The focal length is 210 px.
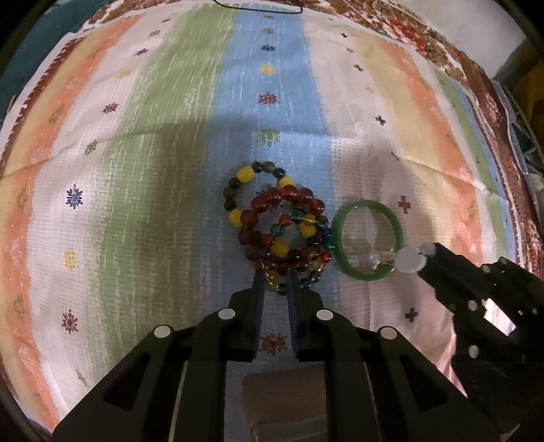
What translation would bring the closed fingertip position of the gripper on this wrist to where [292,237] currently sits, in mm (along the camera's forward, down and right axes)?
(32, -25, 14)

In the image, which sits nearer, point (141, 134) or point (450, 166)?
point (141, 134)

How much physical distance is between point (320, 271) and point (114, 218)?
0.571ft

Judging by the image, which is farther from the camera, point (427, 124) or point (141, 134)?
point (427, 124)

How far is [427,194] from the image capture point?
0.200 m

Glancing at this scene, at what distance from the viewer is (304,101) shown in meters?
0.196

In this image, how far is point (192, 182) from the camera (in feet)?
0.517

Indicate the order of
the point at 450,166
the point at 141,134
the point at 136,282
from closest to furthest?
the point at 136,282 → the point at 141,134 → the point at 450,166

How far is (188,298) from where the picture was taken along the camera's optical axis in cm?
13.7

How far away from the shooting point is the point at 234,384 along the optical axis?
0.418 ft

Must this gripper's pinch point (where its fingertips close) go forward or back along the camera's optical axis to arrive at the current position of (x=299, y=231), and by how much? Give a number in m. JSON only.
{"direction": "forward", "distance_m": 0.033}

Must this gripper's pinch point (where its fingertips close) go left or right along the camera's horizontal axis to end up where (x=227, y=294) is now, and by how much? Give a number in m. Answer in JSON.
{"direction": "left", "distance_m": 0.035}

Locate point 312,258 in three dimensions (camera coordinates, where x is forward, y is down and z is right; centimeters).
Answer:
(15.4, 2.6, 2.8)

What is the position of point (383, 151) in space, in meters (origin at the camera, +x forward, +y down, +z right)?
(0.197, -0.079, 0.117)

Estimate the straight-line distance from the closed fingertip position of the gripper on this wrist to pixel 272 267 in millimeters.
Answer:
21

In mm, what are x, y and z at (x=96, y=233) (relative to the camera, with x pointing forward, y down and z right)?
(128, 7, -151)

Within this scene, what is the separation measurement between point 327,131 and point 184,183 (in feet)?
0.472

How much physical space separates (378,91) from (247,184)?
0.794 feet

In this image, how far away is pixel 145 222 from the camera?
0.142 metres

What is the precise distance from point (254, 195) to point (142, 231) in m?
0.095

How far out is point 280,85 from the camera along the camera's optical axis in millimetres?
197

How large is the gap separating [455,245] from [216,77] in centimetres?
36.2

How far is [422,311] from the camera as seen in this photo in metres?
0.168

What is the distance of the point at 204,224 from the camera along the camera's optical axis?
0.153 metres

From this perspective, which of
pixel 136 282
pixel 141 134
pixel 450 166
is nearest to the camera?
pixel 136 282

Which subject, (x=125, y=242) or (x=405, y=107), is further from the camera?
(x=405, y=107)

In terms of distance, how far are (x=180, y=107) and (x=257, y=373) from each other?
0.825 feet
